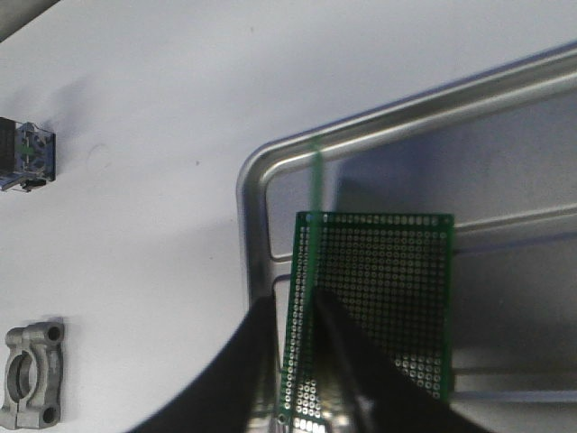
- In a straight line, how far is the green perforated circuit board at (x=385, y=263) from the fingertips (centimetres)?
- About 5.5 cm
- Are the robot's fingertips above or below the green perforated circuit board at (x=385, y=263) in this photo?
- Below
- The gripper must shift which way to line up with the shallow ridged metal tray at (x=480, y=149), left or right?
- Right
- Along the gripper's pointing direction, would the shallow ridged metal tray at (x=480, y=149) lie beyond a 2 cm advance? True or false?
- True
